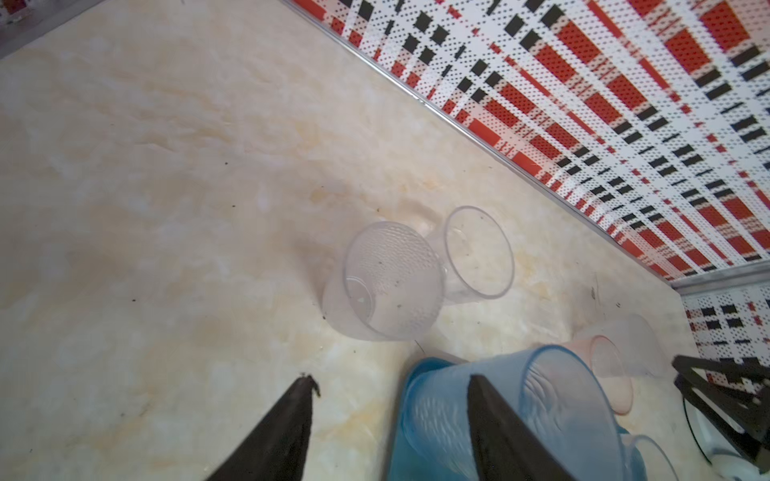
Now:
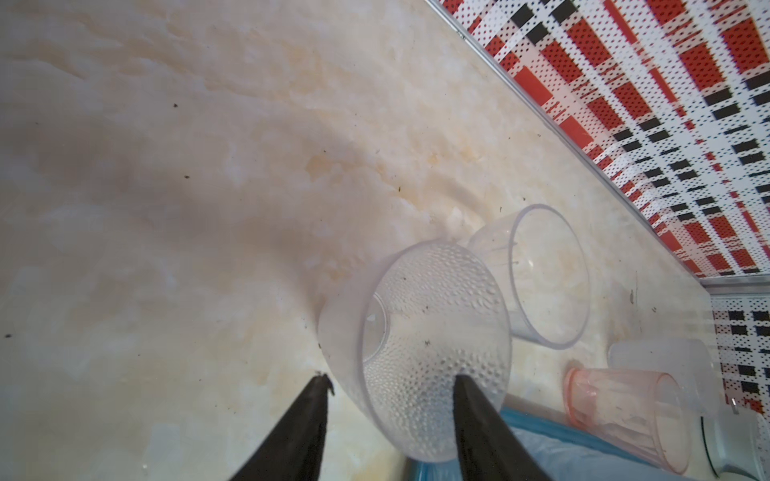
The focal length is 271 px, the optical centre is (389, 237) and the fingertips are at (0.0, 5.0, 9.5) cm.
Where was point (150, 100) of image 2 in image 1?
[211, 161]
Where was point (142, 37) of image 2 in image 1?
[206, 125]
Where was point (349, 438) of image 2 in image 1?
[348, 385]
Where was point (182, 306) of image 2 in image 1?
[232, 286]
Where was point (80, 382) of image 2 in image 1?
[171, 331]
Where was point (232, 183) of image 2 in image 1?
[261, 209]
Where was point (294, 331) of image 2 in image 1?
[305, 306]
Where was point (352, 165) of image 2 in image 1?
[342, 195]
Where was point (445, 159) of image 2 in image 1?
[412, 188]
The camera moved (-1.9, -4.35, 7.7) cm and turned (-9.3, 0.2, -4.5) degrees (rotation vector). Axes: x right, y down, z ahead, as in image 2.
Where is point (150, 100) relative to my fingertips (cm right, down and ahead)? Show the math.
Same point in image 1: (211, 161)
Lens distortion: small
Corrected for the turn = (211, 161) rotated by (9.3, -0.2, 4.5) degrees = (206, 95)
Shift in x = 206 - 150 = 56 px
Pixels from centre = 206 - 389 = -183 px
Depth = (focal length * move right - pixels from centre * move ahead) / shift = (271 * (-1.9) - (-183) * 7.7) / 56 = (-514.9 - (-1409.1)) / 56 = 894.2 / 56 = 16.0 cm
Right of the camera ≈ -14.2 cm
Down from the camera ≈ -7.6 cm
Offset = (right, down, depth) - fingertips = (-14.2, -7.6, 16.0) - (0.0, 5.0, 9.5) = (-14.2, -12.6, 6.5) cm
Between the fingers? no
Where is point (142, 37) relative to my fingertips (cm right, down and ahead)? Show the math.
Same point in image 1: (206, 125)
Lens distortion: small
Corrected for the turn = (206, 125) rotated by (9.3, -0.2, 4.5) degrees = (200, 53)
Shift in x = 200 - 142 = 58 px
Pixels from centre = 200 - 389 = -189 px
Depth = (focal length * move right - pixels from centre * move ahead) / shift = (271 * (-1.9) - (-189) * 7.7) / 58 = (-514.9 - (-1455.3)) / 58 = 940.4 / 58 = 16.2 cm
Right of the camera ≈ -14.8 cm
Down from the camera ≈ -11.3 cm
Offset = (right, down, depth) - fingertips = (-14.8, -11.3, 16.2) - (0.0, 5.0, 9.5) = (-14.8, -16.3, 6.7) cm
Between the fingers? no
